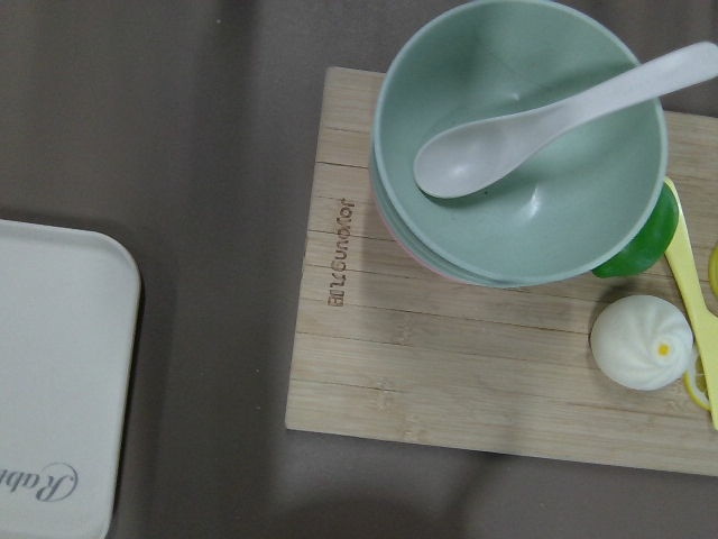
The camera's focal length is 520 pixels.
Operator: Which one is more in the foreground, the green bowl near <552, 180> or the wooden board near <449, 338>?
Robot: The green bowl, I think.
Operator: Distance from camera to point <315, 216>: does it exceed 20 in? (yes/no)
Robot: no
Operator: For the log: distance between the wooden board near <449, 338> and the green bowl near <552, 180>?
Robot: ~4.8 in
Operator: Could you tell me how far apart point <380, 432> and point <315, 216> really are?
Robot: My estimate is 5.8 in.
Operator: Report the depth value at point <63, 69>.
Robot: Depth: 13.7 in.
